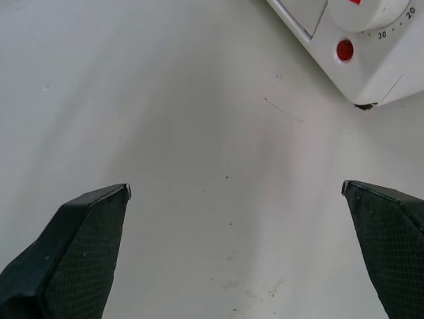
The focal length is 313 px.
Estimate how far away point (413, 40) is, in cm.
15.7
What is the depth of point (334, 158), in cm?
20.0
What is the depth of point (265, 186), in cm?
18.4
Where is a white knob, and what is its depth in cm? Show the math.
Pixel: (369, 1)
Edges: (328, 7), (405, 7)
Apparent size = 405 − 328 = 77 px
Actual size ≈ 3.5 cm
Distance from the camera = focal length × actual size / apparent size = 313 × 3.5 / 77 = 14.2 cm
